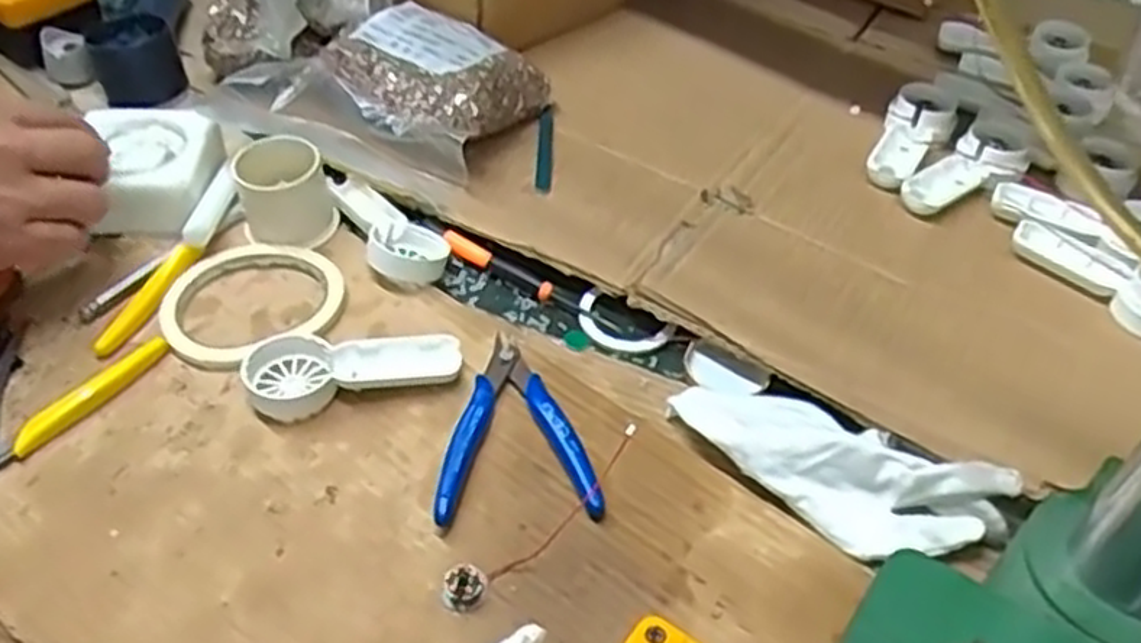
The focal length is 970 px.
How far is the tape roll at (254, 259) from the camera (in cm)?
55.9
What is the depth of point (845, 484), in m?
0.469
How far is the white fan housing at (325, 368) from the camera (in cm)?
52.2
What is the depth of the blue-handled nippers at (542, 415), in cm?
50.2
